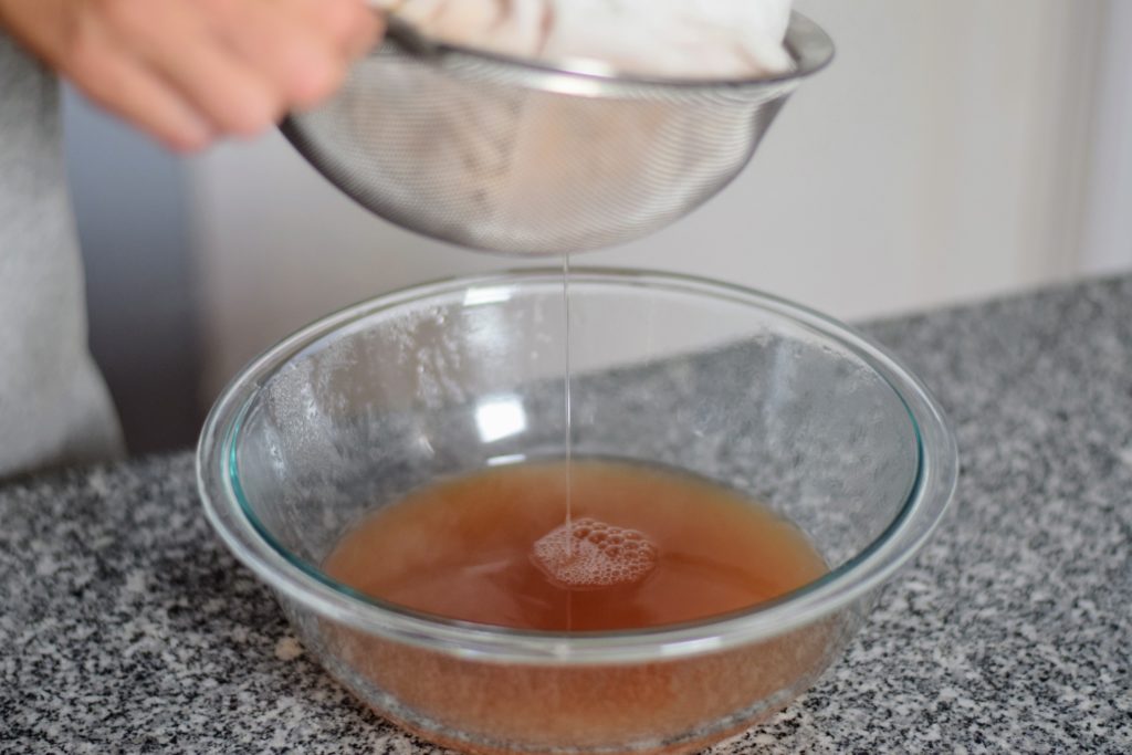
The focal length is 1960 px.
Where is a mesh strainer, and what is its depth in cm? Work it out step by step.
Position in the image: (535, 140)
Edges: (300, 149), (766, 127)
Apparent size = √((766 − 300)² + (149 − 127)²) = 467 px
True size ≈ 16.1 cm
Depth = focal length × true size / apparent size = 1960 × 16.1 / 467 = 67.6 cm
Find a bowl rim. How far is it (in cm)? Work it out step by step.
Position in the image: (580, 647)
Edges: (201, 500), (954, 488)
Apparent size = √((954 − 201)² + (500 − 488)²) = 753 px
True size ≈ 24.7 cm
Depth = focal length × true size / apparent size = 1960 × 24.7 / 753 = 64.3 cm
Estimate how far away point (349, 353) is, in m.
0.79
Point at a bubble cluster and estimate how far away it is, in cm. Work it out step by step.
Position in the image: (594, 555)
Edges: (531, 554), (656, 556)
Apparent size = √((656 − 531)² + (556 − 554)²) = 125 px
True size ≈ 4.7 cm
Depth = focal length × true size / apparent size = 1960 × 4.7 / 125 = 73.7 cm
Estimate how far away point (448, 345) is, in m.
0.82
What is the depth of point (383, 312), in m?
0.80
